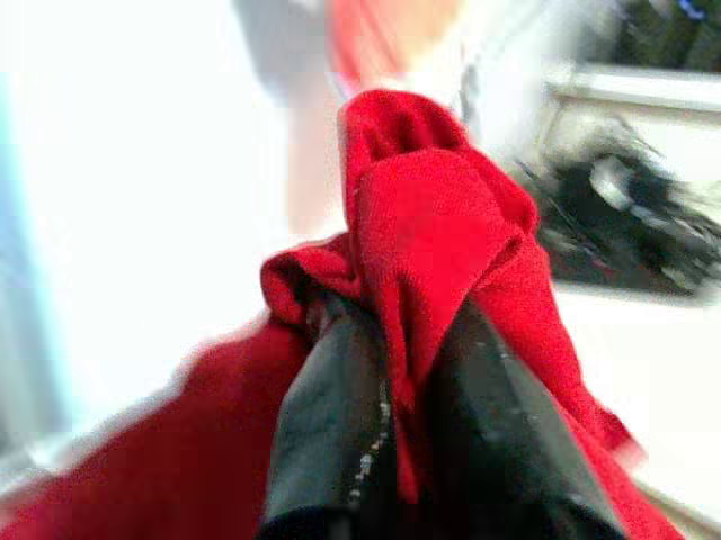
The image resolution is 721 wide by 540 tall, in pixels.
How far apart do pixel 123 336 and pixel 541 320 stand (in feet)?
0.960

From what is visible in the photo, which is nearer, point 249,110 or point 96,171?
point 96,171

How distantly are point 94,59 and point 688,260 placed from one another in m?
0.559

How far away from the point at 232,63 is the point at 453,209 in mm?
255

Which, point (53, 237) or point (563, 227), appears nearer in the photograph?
point (53, 237)

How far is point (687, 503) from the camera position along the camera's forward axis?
0.800 feet

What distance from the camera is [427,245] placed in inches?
3.01

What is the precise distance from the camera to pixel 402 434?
6.4cm

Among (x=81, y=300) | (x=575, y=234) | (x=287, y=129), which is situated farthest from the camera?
(x=575, y=234)

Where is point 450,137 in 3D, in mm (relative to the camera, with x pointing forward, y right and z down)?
(114, 24, -32)

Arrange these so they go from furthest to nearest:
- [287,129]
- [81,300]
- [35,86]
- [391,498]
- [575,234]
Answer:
[575,234], [287,129], [81,300], [35,86], [391,498]

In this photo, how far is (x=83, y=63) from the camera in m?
0.228

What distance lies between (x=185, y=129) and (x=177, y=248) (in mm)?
80

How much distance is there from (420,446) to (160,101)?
0.867ft

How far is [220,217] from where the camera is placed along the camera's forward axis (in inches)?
12.93

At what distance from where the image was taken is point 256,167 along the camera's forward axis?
33.6cm

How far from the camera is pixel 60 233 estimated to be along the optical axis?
249mm

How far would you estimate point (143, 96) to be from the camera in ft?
0.837

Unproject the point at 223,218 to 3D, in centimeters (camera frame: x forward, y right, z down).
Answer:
(33.2, -9.7, -3.3)

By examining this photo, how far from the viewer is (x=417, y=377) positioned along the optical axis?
66 mm

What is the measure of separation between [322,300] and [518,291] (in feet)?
0.124

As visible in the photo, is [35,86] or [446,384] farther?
[35,86]

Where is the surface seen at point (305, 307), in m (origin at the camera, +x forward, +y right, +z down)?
(0.100, -0.011, 0.010)
